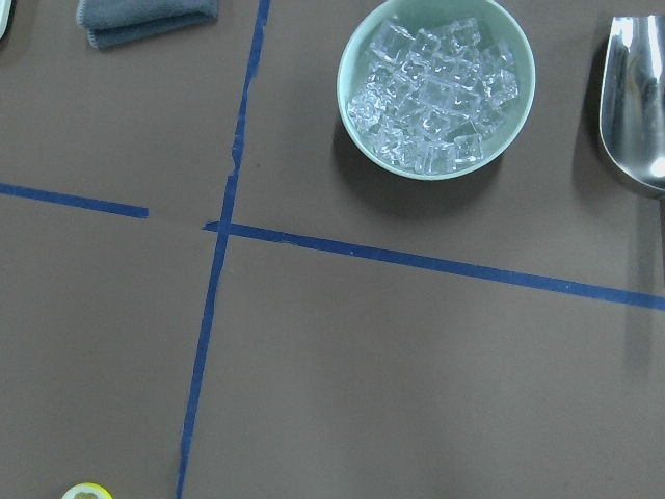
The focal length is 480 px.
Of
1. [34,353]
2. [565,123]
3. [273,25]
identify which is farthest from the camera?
[34,353]

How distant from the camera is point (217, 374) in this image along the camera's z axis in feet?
1.366

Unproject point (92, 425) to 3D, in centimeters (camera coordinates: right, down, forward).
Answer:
(-21.8, 16.1, 43.4)

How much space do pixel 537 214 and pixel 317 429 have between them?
0.251m

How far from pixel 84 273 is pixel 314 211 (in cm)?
21.9

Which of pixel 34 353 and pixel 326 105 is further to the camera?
pixel 34 353

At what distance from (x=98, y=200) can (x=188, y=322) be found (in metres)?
0.140

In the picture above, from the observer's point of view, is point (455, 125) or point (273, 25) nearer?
point (455, 125)

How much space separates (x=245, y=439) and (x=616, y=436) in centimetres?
29.7

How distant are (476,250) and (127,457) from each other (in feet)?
1.163

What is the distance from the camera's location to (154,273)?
0.426 metres

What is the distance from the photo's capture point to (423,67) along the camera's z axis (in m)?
0.359

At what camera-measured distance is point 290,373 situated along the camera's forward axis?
0.407m

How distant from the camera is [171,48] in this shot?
0.425 meters

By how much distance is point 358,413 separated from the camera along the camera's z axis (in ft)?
1.304

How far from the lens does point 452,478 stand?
1.265ft

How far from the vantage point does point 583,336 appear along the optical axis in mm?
372

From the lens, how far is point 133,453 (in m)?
0.427

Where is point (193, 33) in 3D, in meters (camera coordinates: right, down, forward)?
(-0.123, -0.188, 0.422)

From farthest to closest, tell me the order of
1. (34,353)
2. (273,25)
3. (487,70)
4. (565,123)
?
(34,353)
(273,25)
(565,123)
(487,70)

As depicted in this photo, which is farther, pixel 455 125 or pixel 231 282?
pixel 231 282

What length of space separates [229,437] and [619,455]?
0.313m

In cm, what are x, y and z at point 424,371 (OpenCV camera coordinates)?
(7.4, 10.0, 39.0)
